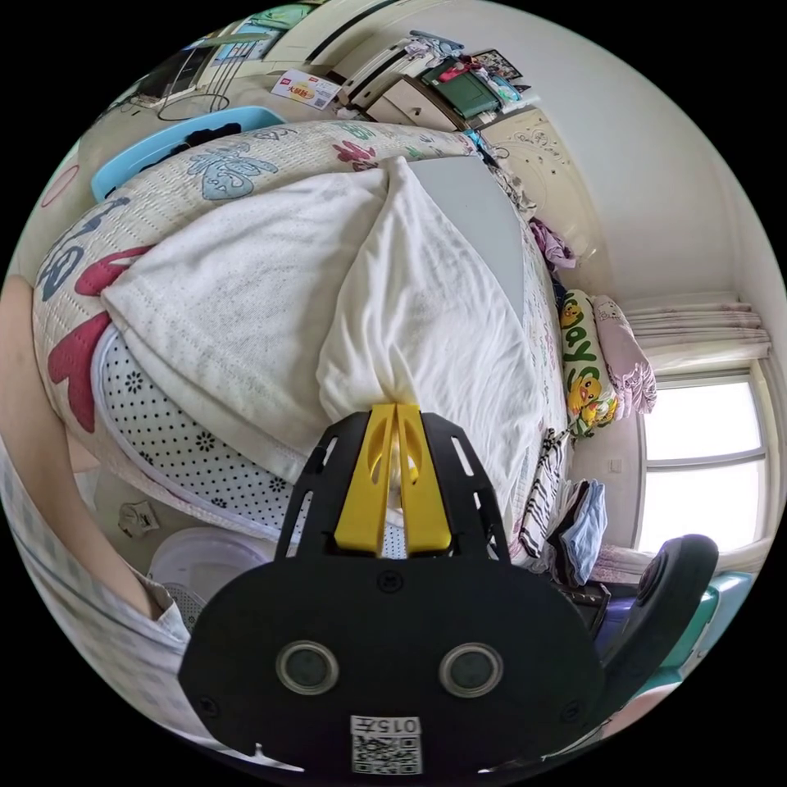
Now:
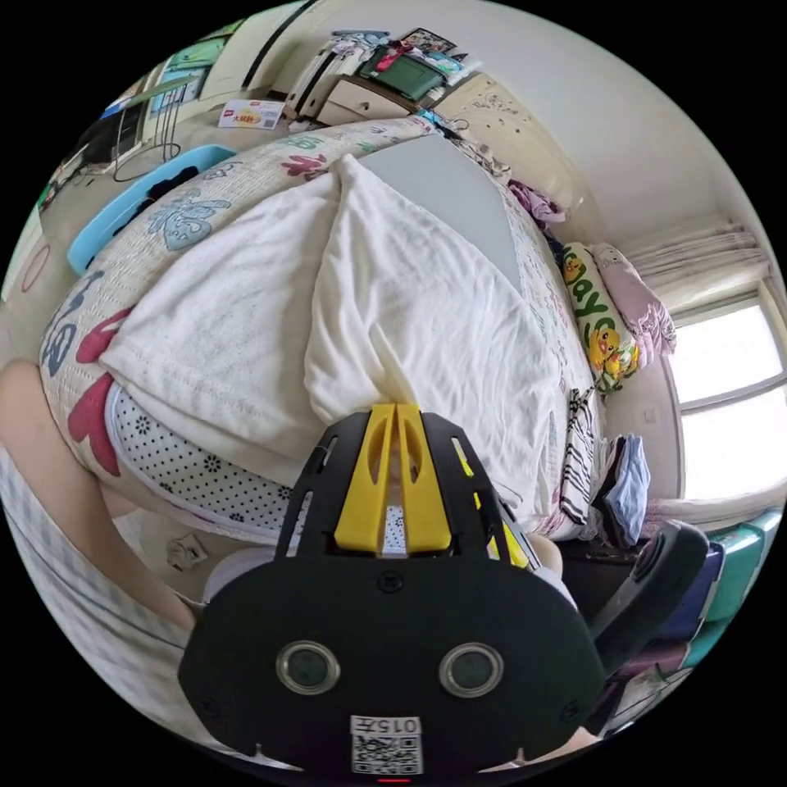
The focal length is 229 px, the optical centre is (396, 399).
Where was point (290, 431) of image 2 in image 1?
[296, 421]
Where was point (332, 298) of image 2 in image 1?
[359, 295]
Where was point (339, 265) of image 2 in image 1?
[374, 263]
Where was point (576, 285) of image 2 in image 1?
[570, 331]
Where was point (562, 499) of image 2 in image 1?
[522, 530]
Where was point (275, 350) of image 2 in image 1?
[296, 333]
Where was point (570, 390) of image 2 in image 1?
[547, 429]
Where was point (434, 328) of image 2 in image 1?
[447, 347]
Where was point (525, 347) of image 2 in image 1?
[519, 381]
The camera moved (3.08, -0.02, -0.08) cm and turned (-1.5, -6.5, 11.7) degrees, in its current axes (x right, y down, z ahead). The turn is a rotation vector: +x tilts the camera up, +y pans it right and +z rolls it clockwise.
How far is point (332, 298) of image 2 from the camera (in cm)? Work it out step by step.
Same point in image 1: (359, 295)
Lens distortion: too large to triangulate
Estimated depth ~ 17.9 cm
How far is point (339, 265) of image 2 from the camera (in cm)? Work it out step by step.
Same point in image 1: (374, 263)
Lens distortion: too large to triangulate
Estimated depth ~ 18.9 cm
